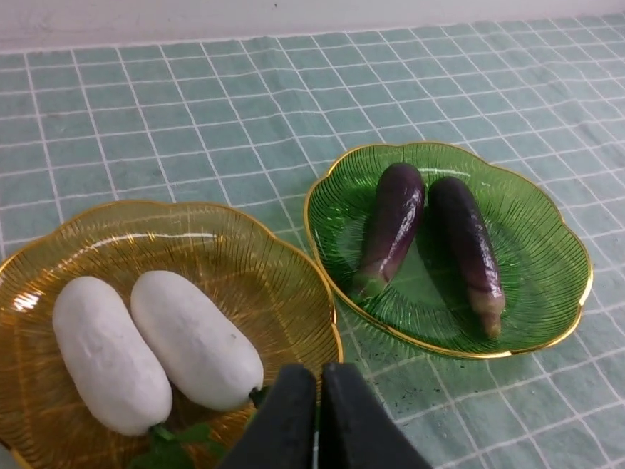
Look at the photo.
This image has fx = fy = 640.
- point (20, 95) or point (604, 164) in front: point (20, 95)
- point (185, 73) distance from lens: 71.3 centimetres
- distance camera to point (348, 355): 50.0 centimetres
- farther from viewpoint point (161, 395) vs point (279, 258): point (279, 258)
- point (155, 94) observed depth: 67.8 centimetres
